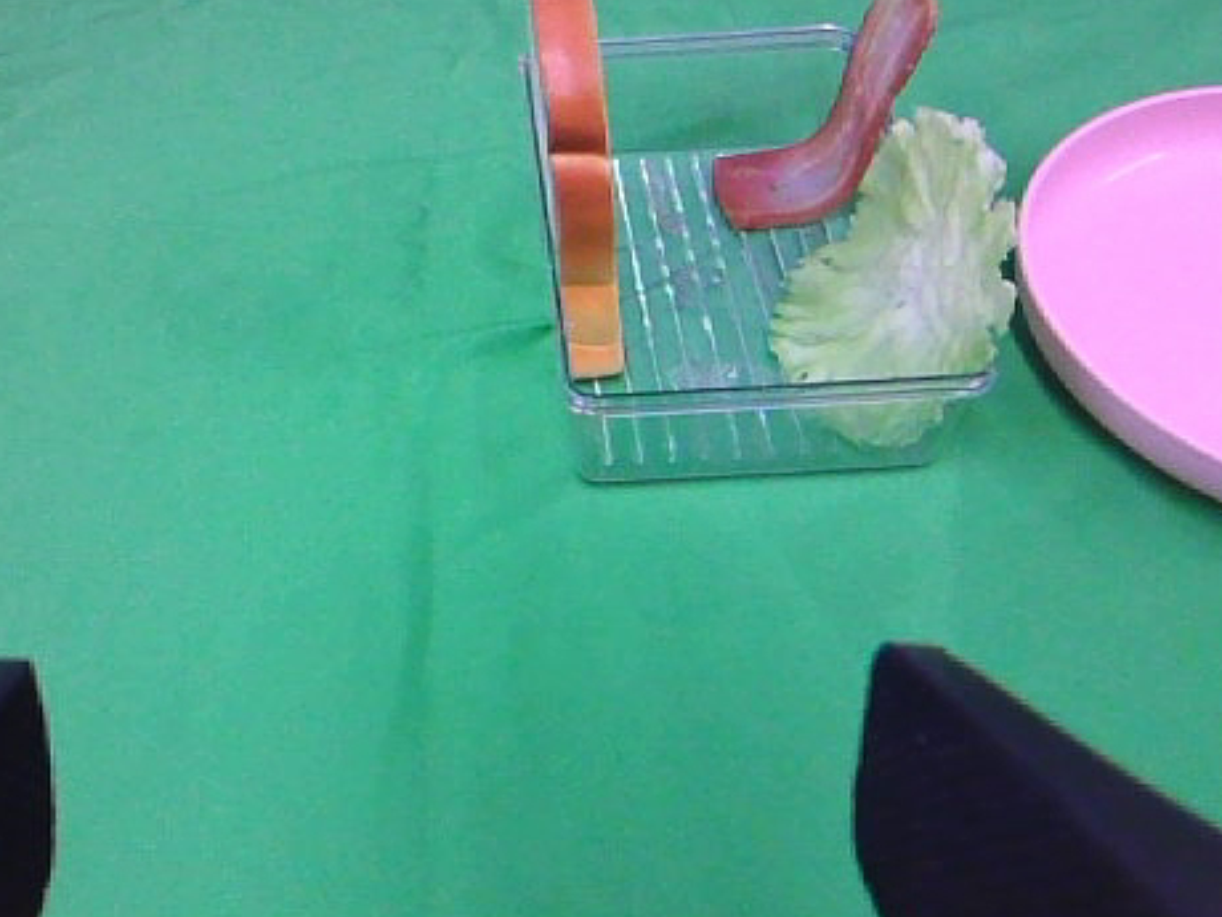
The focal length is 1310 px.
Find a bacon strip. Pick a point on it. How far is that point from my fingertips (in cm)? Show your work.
Where the fingertips would meet: at (447, 743), depth ≈ 12.1 cm
Bacon strip: at (792, 184), depth ≈ 53.1 cm
Ahead = object depth - fingertip depth = 53.1 - 12.1 = 41.0 cm
Right of the fingertips ≈ 13.9 cm
Down from the fingertips ≈ -11.8 cm
Distance = √(ahead² + right² + down²) = √(41.0² + 13.9² + (-11.8)²) = 44.9 cm
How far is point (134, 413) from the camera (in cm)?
47.0
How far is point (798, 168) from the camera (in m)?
0.54
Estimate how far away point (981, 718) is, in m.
0.10
